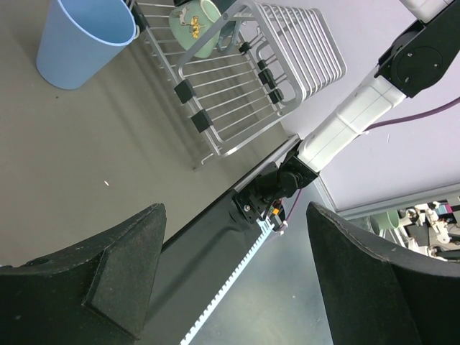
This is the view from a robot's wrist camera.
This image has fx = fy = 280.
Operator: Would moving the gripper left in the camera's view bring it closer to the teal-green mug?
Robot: yes
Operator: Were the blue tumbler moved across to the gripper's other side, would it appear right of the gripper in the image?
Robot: yes
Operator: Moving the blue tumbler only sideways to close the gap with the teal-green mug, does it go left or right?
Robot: right
